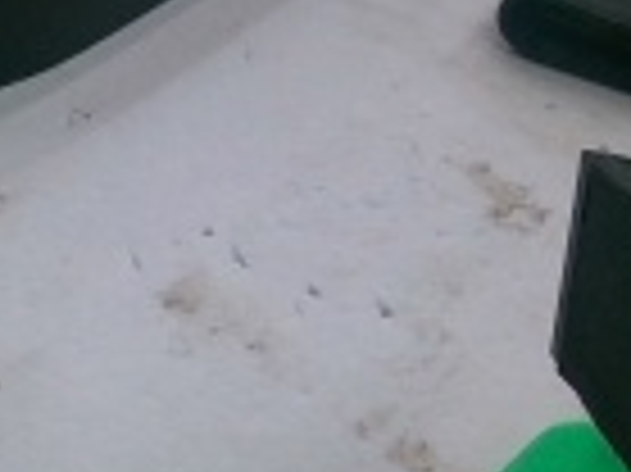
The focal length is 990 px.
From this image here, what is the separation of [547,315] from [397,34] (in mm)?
94

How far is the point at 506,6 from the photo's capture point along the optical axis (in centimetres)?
25.6

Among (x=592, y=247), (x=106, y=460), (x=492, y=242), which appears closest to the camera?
(x=592, y=247)

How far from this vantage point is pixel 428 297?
7.84 inches

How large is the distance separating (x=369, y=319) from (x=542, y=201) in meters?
0.05

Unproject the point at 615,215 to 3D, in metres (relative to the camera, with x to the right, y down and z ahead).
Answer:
(0.030, -0.002, 0.105)

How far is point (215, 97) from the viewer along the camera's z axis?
234mm

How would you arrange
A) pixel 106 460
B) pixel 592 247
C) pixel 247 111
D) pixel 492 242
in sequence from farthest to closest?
pixel 247 111, pixel 492 242, pixel 106 460, pixel 592 247

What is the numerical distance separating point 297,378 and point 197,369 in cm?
1.8

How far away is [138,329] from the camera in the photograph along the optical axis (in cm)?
18.4

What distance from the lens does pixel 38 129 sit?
8.60 inches

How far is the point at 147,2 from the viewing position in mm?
252

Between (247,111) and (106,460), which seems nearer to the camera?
(106,460)

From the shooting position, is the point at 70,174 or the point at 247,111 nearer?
the point at 70,174

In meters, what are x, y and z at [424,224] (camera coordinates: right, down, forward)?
(0.022, -0.003, 0.213)

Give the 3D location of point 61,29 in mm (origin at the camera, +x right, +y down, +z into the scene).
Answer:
(-61, -50, 230)

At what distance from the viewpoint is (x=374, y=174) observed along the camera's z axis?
0.727 feet

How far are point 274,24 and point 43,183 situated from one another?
82 millimetres

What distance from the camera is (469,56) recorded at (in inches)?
10.15

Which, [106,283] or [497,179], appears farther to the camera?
[497,179]

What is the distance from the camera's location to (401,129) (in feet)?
0.77

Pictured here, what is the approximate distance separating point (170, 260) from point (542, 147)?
0.09 metres

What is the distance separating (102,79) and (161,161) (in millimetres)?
33
